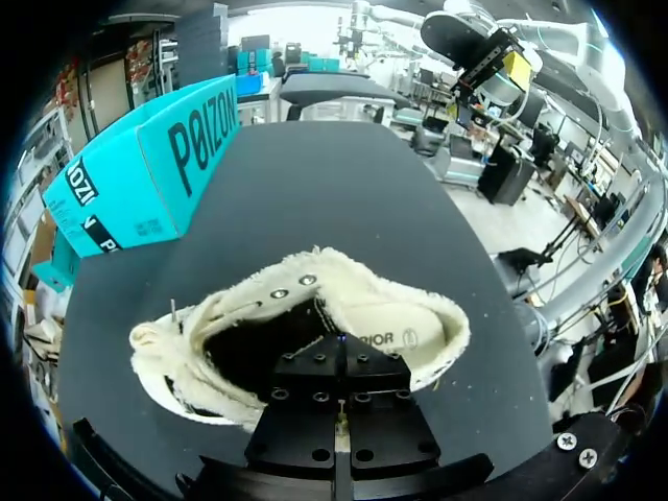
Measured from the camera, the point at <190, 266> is 20.8 cm away.
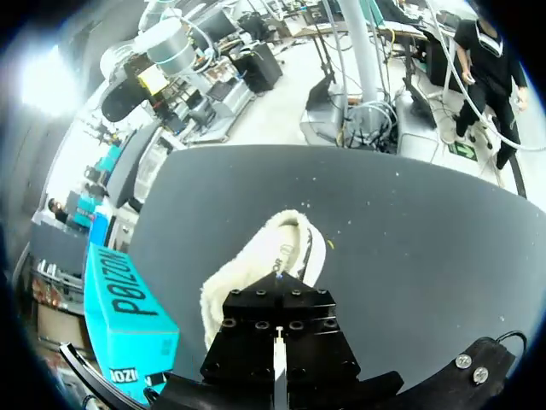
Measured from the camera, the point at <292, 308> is 7.3 cm away.
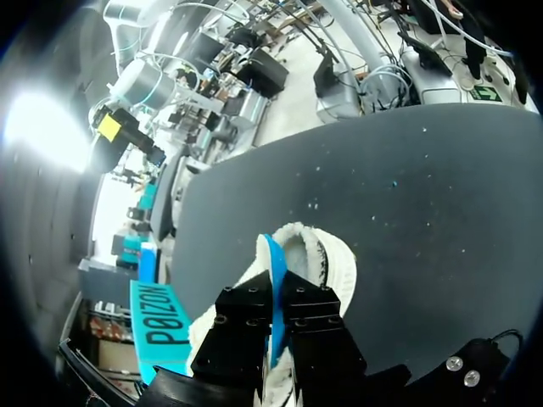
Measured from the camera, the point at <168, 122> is 267.5 cm away.
